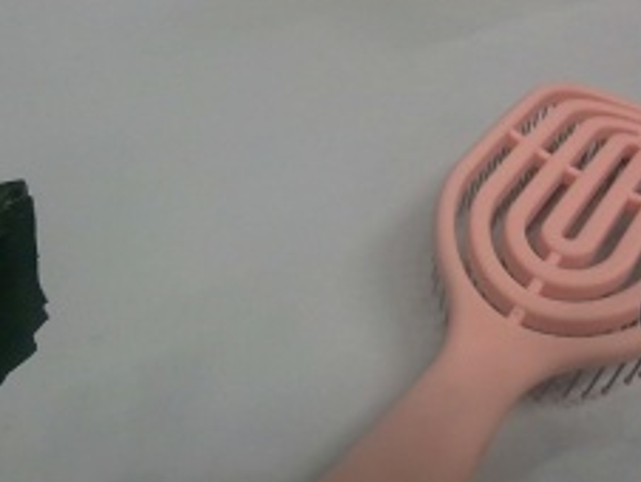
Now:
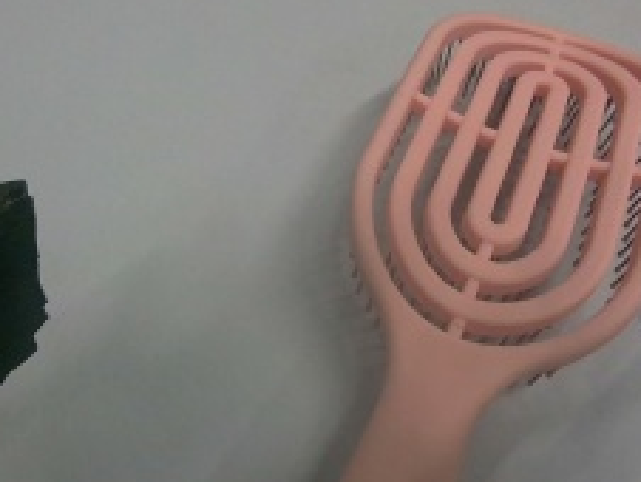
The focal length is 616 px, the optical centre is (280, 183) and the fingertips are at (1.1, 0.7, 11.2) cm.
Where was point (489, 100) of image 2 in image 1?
[577, 148]
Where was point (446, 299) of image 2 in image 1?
[510, 291]
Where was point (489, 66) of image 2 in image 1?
[581, 125]
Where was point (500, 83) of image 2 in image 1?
[591, 138]
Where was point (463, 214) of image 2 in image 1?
[538, 228]
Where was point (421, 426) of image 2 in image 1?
[461, 388]
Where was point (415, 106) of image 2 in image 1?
[507, 140]
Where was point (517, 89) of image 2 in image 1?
[607, 145]
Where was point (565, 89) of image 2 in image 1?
out of view
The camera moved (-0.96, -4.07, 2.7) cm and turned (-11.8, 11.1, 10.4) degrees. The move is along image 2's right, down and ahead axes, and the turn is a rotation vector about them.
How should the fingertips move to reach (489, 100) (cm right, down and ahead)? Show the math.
Same point in image 1: (577, 148)
Lens distortion: small
With the camera's turn undone = (577, 148) rotated by (11.8, -11.1, -10.4) degrees = (428, -17)
Parallax in y = -17 − 100 = -117 px
Pixels from centre = -17 − 183 = -200 px
Depth = (focal length × move down − pixels from centre × move ahead) ÷ parallax = (616 × (-4.07) − (-200) × 2.7) ÷ (-117) = (-2507.12 − (-540)) ÷ (-117) = -1967.12 ÷ (-117) = 16.8 cm
Right of the camera = (x − centre x) × depth ÷ focal length = (489 − 280) × 16.8 ÷ 616 = 5.7 cm
Down from the camera = (y − centre y) × depth ÷ focal length = (100 − 183) × 16.8 ÷ 616 = -2.3 cm
From the fingertips = (right, down, depth) − fingertips = (5.7, -2.3, 16.8) − (1.1, 0.7, 11.2) = (4.6, -3.0, 5.6) cm
Is that point where the fingertips would close? no
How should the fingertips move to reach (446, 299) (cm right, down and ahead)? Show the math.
Same point in image 1: (510, 291)
Lens distortion: small
With the camera's turn undone = (510, 291) rotated by (11.8, -11.1, -10.4) degrees = (384, 131)
Parallax in y = 131 − 299 = -168 px
Pixels from centre = 131 − 183 = -52 px
Depth = (focal length × move down − pixels from centre × move ahead) ÷ parallax = (616 × (-4.07) − (-52) × 2.7) ÷ (-168) = (-2507.12 − (-140.4)) ÷ (-168) = -2366.72 ÷ (-168) = 14.1 cm
Right of the camera = (x − centre x) × depth ÷ focal length = (446 − 280) × 14.1 ÷ 616 = 3.8 cm
Down from the camera = (y − centre y) × depth ÷ focal length = (299 − 183) × 14.1 ÷ 616 = 2.7 cm
From the fingertips = (right, down, depth) − fingertips = (3.8, 2.7, 14.1) − (1.1, 0.7, 11.2) = (2.7, 2.0, 2.9) cm
Is that point where the fingertips would close? no
